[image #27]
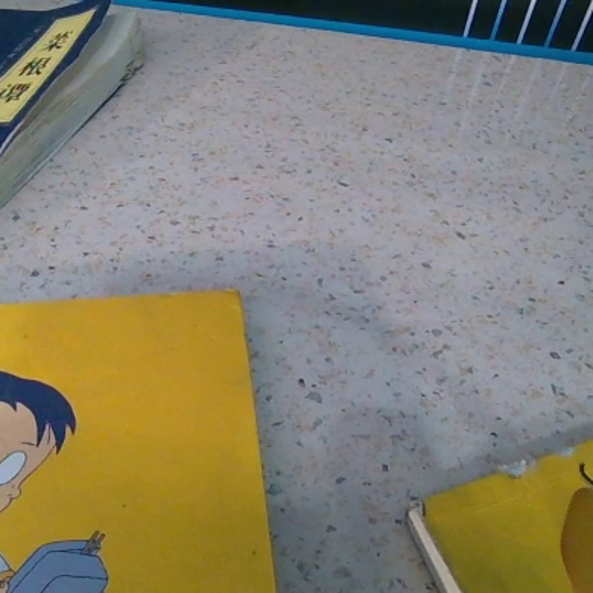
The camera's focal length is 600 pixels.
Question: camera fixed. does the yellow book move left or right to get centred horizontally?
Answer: right

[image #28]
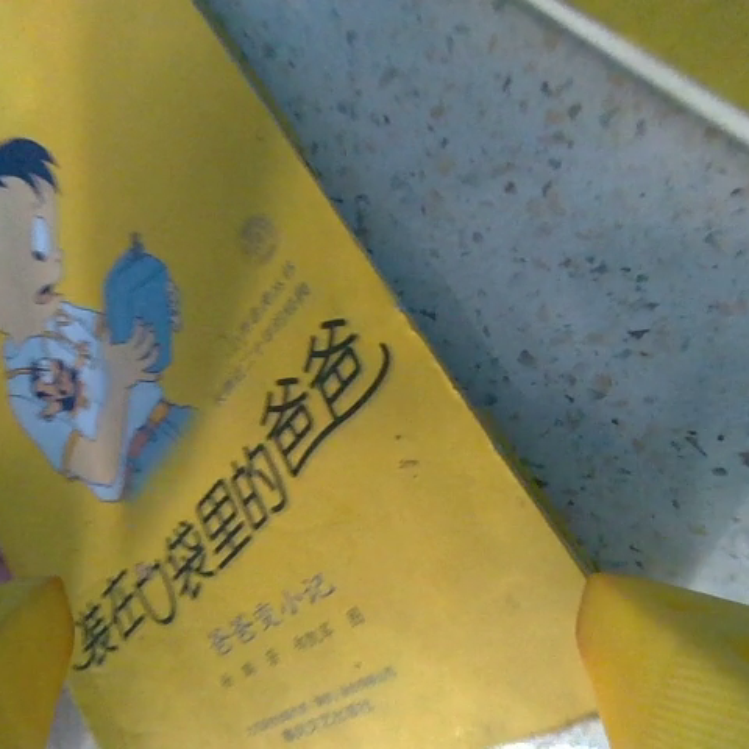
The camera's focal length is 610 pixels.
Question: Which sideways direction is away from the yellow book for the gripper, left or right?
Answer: right

